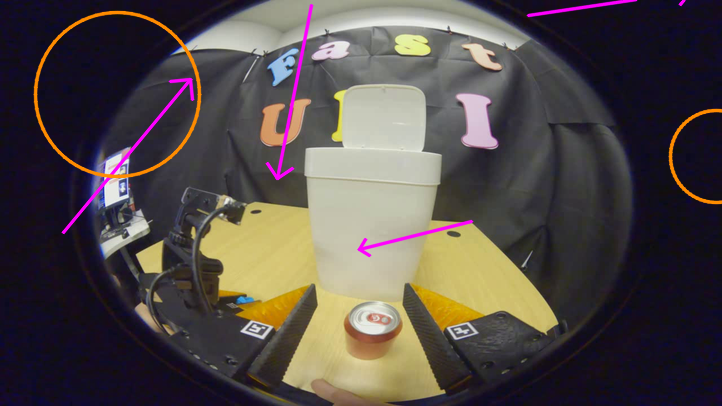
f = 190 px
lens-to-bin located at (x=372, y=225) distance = 9.9 in.
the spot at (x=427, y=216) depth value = 9.5 in.
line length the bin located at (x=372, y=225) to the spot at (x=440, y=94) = 30.1 in.
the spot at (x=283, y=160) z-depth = 32.6 in.
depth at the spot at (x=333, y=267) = 11.4 in.
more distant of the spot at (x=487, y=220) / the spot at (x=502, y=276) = The spot at (x=487, y=220).
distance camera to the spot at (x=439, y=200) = 28.6 in.
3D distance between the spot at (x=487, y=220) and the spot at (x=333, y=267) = 29.1 in.
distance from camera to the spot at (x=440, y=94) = 23.1 in.
